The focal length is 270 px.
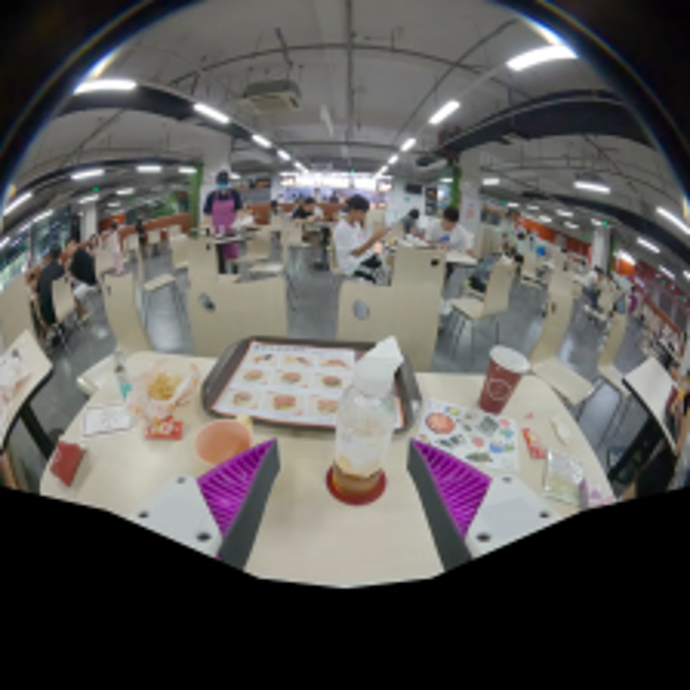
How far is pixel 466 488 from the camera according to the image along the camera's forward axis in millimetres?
93

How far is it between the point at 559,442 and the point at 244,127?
20.877ft

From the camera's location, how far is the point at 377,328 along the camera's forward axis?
85.2cm

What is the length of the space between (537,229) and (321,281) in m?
6.491

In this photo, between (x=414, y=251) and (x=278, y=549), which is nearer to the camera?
(x=278, y=549)

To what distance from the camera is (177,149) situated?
455.7 cm

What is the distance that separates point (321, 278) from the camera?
4116 mm

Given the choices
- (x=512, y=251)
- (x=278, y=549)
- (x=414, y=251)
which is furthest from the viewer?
(x=512, y=251)

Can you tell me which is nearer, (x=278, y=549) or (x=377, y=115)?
(x=278, y=549)

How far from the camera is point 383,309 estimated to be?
0.842 m

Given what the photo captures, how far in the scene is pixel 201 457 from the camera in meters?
0.286

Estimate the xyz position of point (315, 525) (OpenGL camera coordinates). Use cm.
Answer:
(-3.9, -24.0, -29.6)

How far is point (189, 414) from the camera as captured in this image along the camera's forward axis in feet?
1.477

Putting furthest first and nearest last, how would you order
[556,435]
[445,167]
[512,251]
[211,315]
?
1. [445,167]
2. [512,251]
3. [211,315]
4. [556,435]

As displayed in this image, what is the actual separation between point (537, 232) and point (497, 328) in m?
6.001

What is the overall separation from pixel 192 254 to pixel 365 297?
6.220 ft

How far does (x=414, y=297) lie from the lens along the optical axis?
858mm

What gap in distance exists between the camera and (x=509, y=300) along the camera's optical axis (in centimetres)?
411.8

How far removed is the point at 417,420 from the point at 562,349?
10.694 feet

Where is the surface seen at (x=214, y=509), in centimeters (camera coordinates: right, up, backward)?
(-4.9, -6.2, -7.8)

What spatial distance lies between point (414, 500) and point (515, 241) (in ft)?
22.541

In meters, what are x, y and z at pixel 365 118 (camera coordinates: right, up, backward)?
(0.438, 5.036, -4.377)

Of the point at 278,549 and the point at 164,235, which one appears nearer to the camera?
the point at 278,549
